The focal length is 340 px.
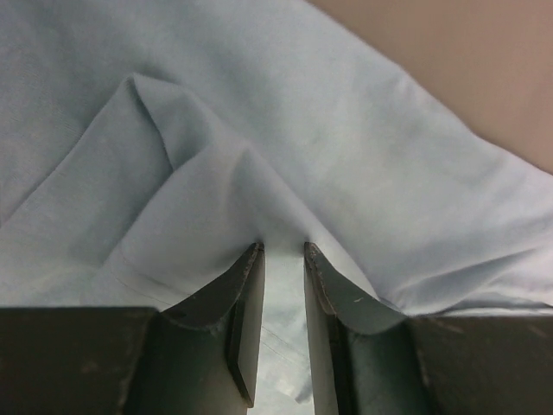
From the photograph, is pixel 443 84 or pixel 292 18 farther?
pixel 443 84

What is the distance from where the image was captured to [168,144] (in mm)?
123

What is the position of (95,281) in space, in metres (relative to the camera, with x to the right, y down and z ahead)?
(-0.073, 0.029, 0.133)

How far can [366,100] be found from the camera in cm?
14.9

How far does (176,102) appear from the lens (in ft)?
0.384

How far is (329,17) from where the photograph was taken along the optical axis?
0.426ft

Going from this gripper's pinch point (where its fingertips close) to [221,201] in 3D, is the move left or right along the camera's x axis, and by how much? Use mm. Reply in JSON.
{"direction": "left", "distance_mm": 25}

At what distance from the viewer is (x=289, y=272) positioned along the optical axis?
0.170 m

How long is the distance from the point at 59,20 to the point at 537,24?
0.240 m

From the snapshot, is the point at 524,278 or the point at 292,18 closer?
the point at 292,18

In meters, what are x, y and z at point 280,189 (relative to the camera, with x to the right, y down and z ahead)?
(0.000, -0.008, 0.146)

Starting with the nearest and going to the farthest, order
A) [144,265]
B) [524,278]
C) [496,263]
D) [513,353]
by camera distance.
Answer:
1. [513,353]
2. [144,265]
3. [496,263]
4. [524,278]

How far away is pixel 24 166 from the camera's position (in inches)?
4.09

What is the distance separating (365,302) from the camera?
8.3 cm

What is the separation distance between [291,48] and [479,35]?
0.120m

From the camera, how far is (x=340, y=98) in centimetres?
14.1

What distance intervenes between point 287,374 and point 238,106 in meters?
0.156

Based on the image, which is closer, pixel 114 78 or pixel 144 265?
pixel 114 78

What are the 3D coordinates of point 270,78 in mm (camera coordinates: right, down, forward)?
(-4, -49, 126)

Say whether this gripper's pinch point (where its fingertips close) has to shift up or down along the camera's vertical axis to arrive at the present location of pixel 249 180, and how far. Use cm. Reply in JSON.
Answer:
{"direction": "up", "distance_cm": 3.1}

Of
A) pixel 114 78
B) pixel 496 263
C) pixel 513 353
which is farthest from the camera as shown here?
pixel 496 263

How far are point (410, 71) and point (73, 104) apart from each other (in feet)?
0.481

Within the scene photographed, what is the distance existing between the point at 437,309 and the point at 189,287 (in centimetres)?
18.3

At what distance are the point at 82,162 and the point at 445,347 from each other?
117 mm

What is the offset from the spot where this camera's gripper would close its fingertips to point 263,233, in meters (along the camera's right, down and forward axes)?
(-0.009, -0.008, 0.004)

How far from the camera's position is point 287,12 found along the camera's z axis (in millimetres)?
118

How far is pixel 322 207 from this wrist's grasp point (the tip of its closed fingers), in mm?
32
